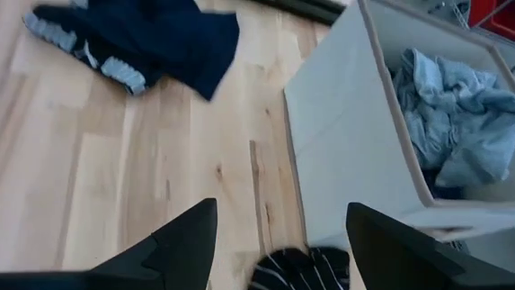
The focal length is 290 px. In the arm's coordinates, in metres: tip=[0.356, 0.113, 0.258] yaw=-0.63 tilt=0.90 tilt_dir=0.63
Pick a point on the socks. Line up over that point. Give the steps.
Socks: pixel (305, 283)
Where the gripper would land: (181, 282)
Offset right in the image ≈ 0.151 m
Offset up in the image ≈ 0.004 m
Image right, in the arm's axes = (cos(yaw), sin(yaw)) = (cos(-0.63), sin(-0.63)) = (0.808, -0.589)
Image up, in the arm's axes = (-sin(yaw), cos(yaw)) = (0.589, 0.808)
Move = offset right × image right + offset up × image up = 0.151 × (0.808, -0.589) + 0.004 × (0.589, 0.808) = (0.124, -0.086) m
Goal = tip + move = (0.356, 0.113) + (0.124, -0.086) = (0.480, 0.027) m
Distance to move = √(0.124² + (-0.086)²) = 0.151 m
Lined up to begin with (within 0.02 m)? 0.151 ≥ 0.02, so no
